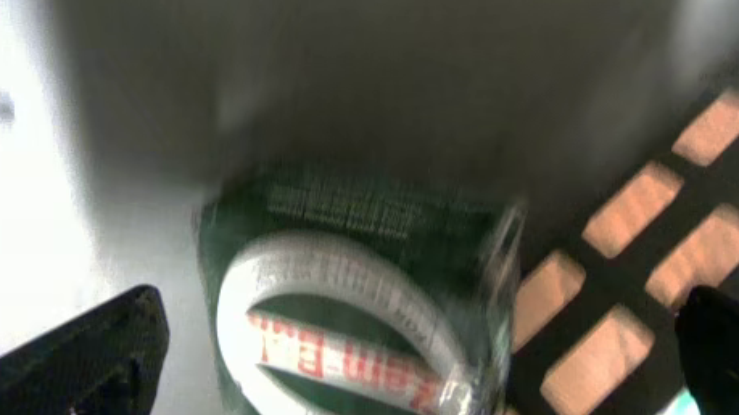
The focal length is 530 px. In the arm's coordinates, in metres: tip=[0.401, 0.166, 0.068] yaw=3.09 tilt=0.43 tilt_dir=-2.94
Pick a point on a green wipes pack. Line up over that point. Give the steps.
Green wipes pack: pixel (358, 266)
Spot straight below the gripper: (413, 318)
Offset right in the image: about -0.008 m
Offset up in the image: about 0.009 m
Image right, in the arm's axes = (cos(yaw), sin(yaw)) = (cos(3.09), sin(3.09)) = (-0.999, 0.052)
Image up, in the arm's axes = (-sin(yaw), cos(yaw)) = (-0.052, -0.999)
Move = offset right * image right + offset up * image up = -0.008 * (-0.999, 0.052) + 0.009 * (-0.052, -0.999) = (0.008, -0.009) m
Goal = tip + move = (0.401, 0.166) + (0.008, -0.009) = (0.409, 0.157) m
Distance to move = sqrt(0.008^2 + (-0.009)^2) = 0.012 m
Lined up before moving (within 0.02 m)? 0.012 < 0.02, so yes
